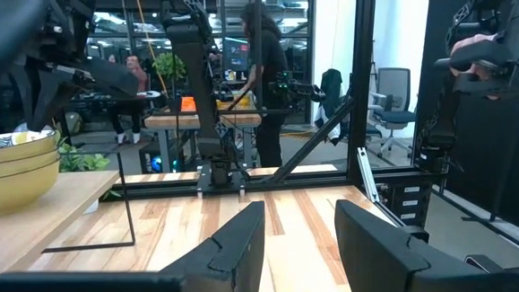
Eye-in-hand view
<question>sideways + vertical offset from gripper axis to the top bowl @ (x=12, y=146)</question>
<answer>The alignment correction needed for the top bowl @ (x=12, y=146) in the gripper's own frame is 0.301 m left and 0.034 m down.</answer>
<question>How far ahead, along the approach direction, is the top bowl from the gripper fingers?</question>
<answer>Along the tool axis, the top bowl sits beyond the tool tip by 0.206 m.</answer>
